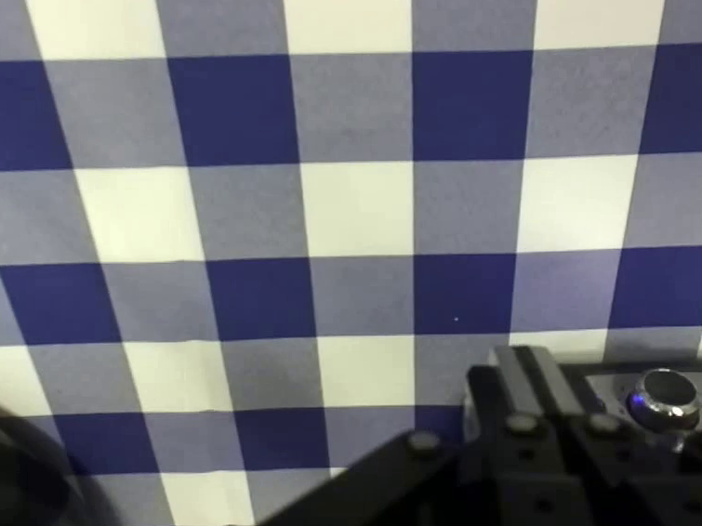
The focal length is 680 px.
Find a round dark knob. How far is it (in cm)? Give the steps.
Location: (663, 401)
Endpoints: (628, 399), (697, 399)
Apparent size = 697 - 628 = 69 px
Actual size ≈ 2.5 cm
Distance from the camera = focal length * actual size / apparent size = 680 * 2.5 / 69 = 24.6 cm
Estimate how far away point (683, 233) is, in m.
0.289
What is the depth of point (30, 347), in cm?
31.3
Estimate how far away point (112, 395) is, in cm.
32.9
